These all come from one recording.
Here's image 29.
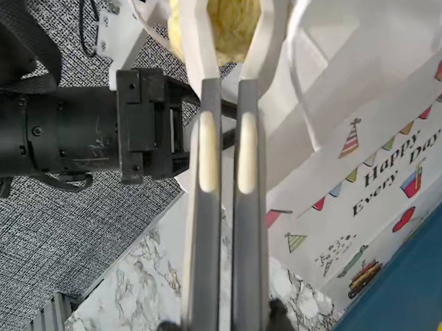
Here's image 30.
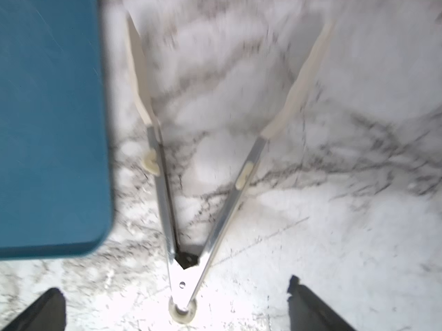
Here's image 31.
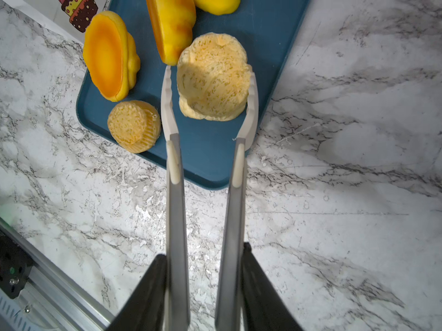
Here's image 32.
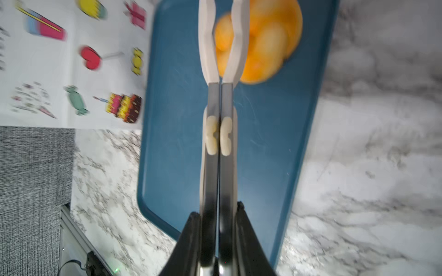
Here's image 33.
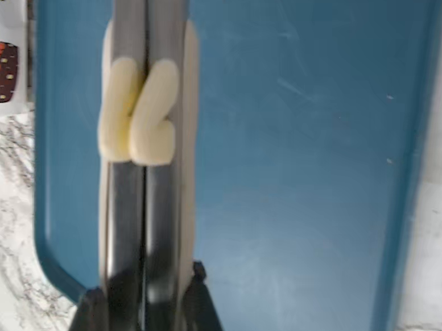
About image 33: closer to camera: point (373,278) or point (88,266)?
point (373,278)

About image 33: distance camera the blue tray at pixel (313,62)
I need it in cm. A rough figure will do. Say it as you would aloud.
nineteen centimetres

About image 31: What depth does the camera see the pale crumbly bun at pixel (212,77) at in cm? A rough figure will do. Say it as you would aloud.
eighteen centimetres

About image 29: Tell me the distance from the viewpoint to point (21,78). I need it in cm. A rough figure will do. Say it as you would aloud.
twenty centimetres

